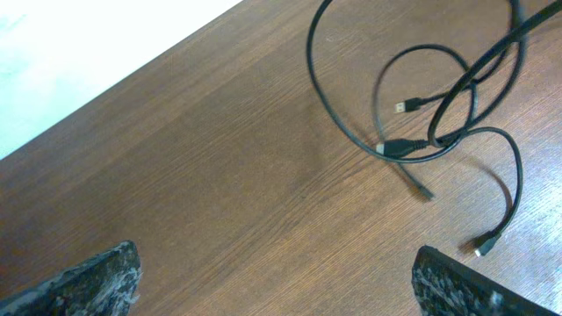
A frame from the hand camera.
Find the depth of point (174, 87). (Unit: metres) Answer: 0.527 metres
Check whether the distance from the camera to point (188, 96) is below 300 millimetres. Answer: No
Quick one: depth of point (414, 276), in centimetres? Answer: 9.6 centimetres
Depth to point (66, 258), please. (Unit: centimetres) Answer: 44.6 centimetres
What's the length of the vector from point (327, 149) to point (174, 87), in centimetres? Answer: 30.8 centimetres
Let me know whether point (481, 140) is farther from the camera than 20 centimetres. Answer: Yes
